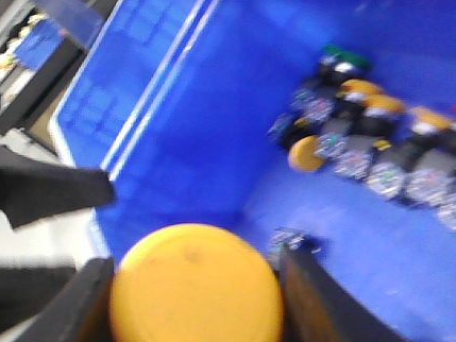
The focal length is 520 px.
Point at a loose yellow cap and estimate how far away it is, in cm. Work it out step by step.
Position in the image: (307, 155)
Edge pixels: (288, 161), (314, 152)
Size in the image = √((314 − 288)² + (161 − 152)²) = 28 px
Physical size ≈ 2.8 cm
Distance from the camera = focal length × physical size / size in the image = 520 × 2.8 / 28 = 52.0 cm
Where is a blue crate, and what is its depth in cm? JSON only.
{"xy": [361, 35], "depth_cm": 52.1}
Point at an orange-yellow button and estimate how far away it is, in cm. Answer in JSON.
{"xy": [197, 315], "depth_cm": 10.5}
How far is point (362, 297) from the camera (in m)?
0.414
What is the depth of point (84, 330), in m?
0.086
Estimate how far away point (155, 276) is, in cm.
11.0
